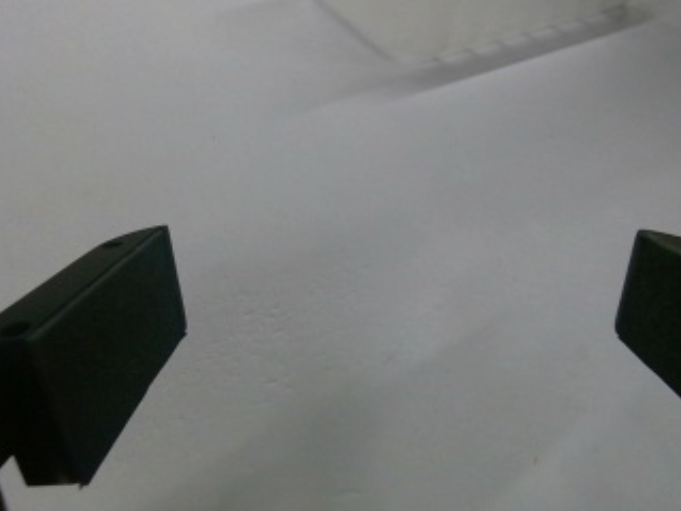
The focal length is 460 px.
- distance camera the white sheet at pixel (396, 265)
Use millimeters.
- 178 millimeters
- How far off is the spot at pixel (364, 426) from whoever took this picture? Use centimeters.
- 14.1 centimeters
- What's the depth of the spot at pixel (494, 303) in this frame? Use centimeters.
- 16.7 centimeters
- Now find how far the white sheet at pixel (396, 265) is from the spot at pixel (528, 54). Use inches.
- 7.5 inches
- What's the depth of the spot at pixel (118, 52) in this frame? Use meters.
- 0.271 meters
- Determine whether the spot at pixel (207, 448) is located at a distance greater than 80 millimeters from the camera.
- yes
